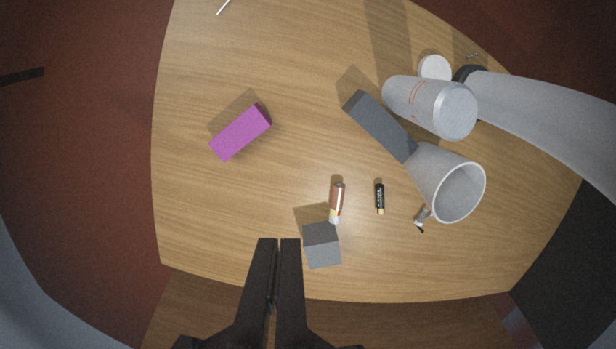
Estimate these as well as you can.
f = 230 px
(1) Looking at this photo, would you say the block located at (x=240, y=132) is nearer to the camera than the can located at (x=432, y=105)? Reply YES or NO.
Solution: NO
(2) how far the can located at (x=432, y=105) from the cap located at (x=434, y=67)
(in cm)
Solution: 14.4 cm
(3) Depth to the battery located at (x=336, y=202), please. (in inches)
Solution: 12.9 in
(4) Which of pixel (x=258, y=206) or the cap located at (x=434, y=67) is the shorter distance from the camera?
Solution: the cap located at (x=434, y=67)
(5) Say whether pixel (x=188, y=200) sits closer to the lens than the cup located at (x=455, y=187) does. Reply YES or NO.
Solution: NO
